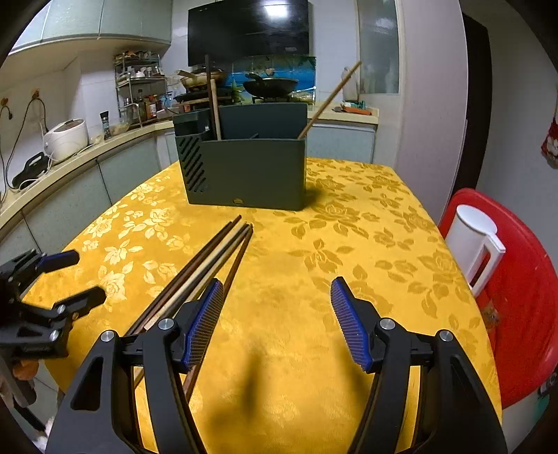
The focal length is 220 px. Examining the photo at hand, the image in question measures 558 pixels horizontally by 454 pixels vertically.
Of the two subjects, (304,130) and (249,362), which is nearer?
(249,362)

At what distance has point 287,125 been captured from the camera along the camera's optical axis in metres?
0.302

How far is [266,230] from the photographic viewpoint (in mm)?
296

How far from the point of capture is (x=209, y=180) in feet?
1.101

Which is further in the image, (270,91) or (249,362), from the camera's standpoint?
(270,91)

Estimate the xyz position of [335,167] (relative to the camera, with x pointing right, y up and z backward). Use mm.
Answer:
(148, 157, -513)

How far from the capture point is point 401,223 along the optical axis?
0.996 feet

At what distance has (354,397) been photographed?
0.117 metres

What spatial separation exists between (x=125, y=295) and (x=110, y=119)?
1.434 m

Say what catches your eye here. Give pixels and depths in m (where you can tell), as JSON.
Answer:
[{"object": "yellow tablecloth", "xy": [314, 279], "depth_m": 0.221}, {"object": "rice cooker", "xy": [66, 138]}, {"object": "red plastic stool", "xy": [513, 286]}, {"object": "dark green utensil holder", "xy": [243, 167], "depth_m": 0.311}, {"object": "white lidded jug", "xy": [470, 240]}]

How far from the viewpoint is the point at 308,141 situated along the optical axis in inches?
37.73

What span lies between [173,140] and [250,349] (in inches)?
47.03

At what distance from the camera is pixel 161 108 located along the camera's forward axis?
48.18 inches

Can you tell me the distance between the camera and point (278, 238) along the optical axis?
0.926 ft

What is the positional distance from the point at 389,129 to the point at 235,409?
0.943 meters

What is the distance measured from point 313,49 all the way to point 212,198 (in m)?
1.419

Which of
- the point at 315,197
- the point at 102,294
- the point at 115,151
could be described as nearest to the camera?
the point at 102,294

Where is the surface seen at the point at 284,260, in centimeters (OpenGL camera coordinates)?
(0.9, -3.5, -24.8)
